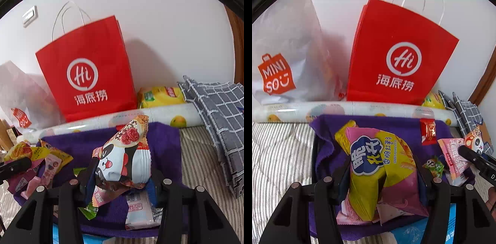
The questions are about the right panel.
Q1. What's the depth to the green wrapper at 435,165? Answer in centimeters.
A1. approximately 18.1 centimeters

Q2. Sanity check: how long is the red candy at 427,131 really? Answer in centimeters.
A2. approximately 6.7 centimeters

Q3. the red candy at 427,131 or the red paper bag at 399,62 nearer to camera
A3. the red paper bag

Q4. Work out how far the red paper bag at 399,62 is from the red candy at 427,131. Answer in centimeters.
A4. approximately 18.0 centimeters

